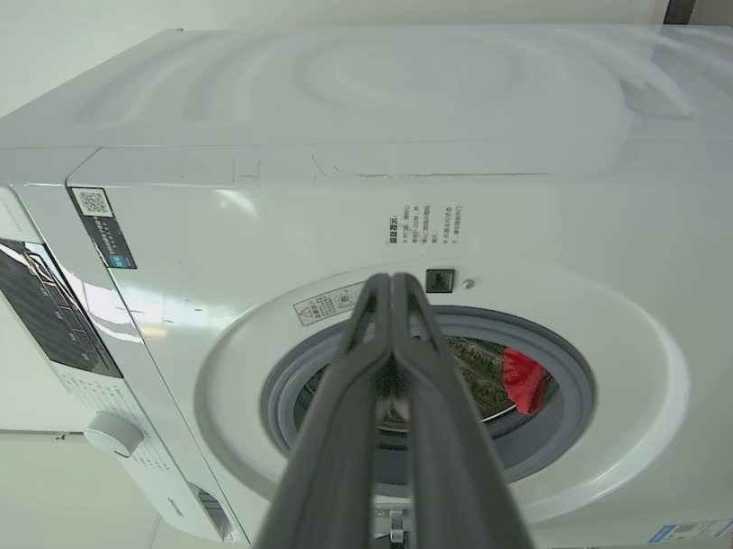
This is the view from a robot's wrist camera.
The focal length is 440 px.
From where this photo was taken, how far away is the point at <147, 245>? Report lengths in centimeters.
Around 31.4 cm.

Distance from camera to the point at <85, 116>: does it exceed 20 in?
No.

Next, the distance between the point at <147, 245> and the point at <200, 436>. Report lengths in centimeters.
Around 25.0 cm.

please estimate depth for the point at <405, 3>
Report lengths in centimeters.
Around 74.2 cm.

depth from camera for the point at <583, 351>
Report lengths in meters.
Around 0.401 m.

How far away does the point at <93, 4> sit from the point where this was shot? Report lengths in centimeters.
Around 74.4 cm.

